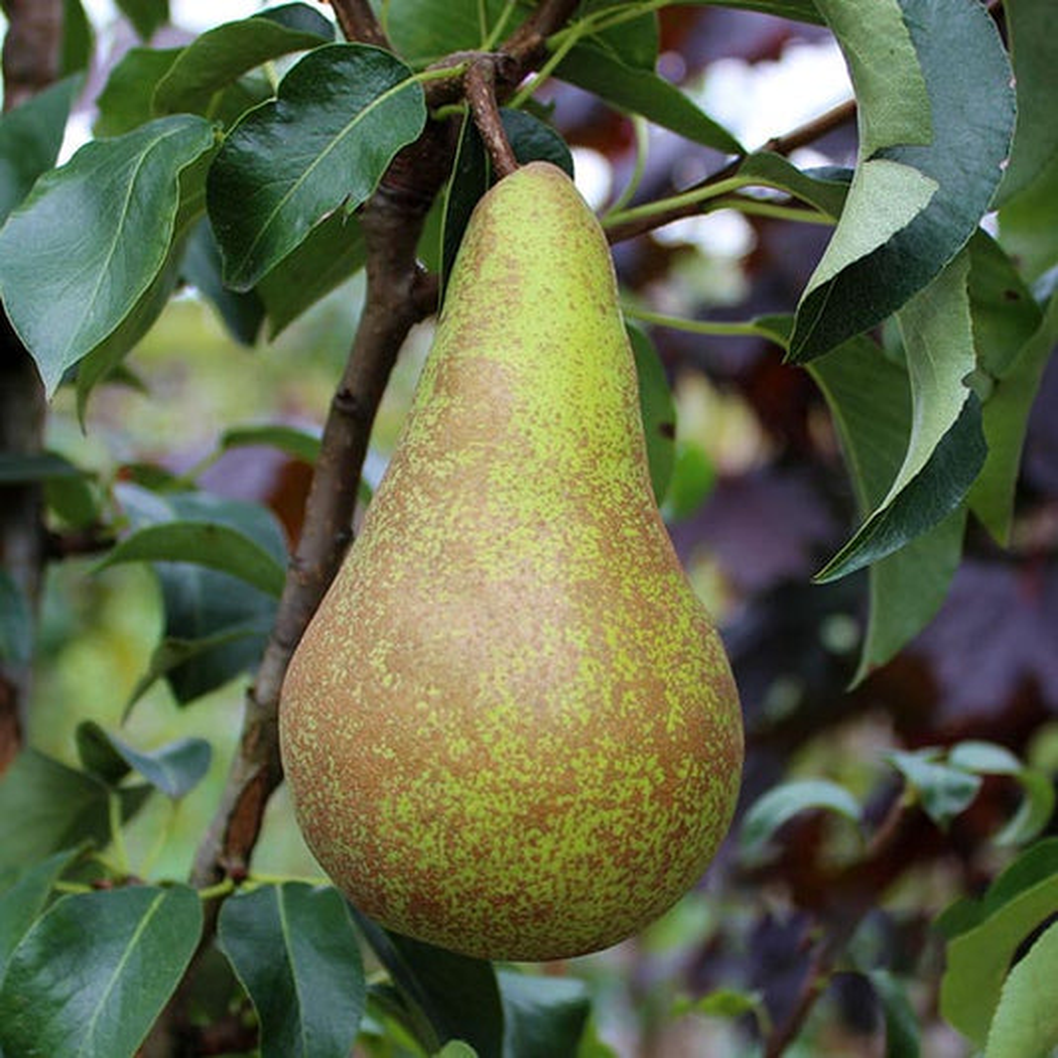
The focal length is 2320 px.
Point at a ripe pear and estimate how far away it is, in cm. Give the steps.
Position in the image: (519, 628)
Opposite edges: (507, 955), (536, 163)
Span in the image = sqrt((536 - 507)^2 + (955 - 163)^2) = 793 px
Physical span: about 11.1 cm
Depth = focal length * physical span / span in the image = 2320 * 11.1 / 793 = 32.5 cm
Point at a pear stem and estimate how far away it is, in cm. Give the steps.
Position in the image: (489, 116)
Opposite edges: (475, 62), (505, 175)
Span in the image = sqrt((505 - 475)^2 + (175 - 62)^2) = 117 px
Physical span: about 1.7 cm
Depth = focal length * physical span / span in the image = 2320 * 1.7 / 117 = 33.7 cm
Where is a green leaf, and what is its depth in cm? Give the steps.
Position in the image: (872, 473)
Opposite edges: (856, 338), (912, 636)
Span in the image = sqrt((912 - 856)^2 + (636 - 338)^2) = 303 px
Physical span: about 5.4 cm
Depth = focal length * physical span / span in the image = 2320 * 5.4 / 303 = 41.3 cm
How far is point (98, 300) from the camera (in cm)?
33.1
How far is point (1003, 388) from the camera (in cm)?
40.4
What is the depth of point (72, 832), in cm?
45.3
